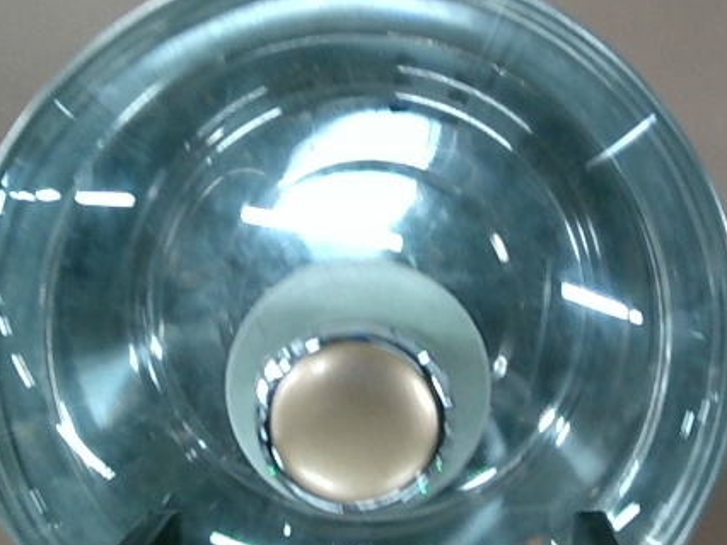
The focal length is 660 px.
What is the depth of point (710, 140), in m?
0.340
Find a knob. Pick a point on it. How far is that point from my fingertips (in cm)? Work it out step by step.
Where the fingertips would meet: at (378, 526), depth: about 16.4 cm
Knob: at (350, 424), depth: about 14.9 cm
Ahead = object depth - fingertip depth = 14.9 - 16.4 = -1.5 cm
Right of the fingertips: about -0.5 cm
Down from the fingertips: about -2.9 cm
Total distance = sqrt(ahead^2 + right^2 + down^2) = sqrt((-1.5)^2 + (-0.5)^2 + (-2.9)^2) = 3.3 cm
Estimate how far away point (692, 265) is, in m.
0.217
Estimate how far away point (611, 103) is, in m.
0.214
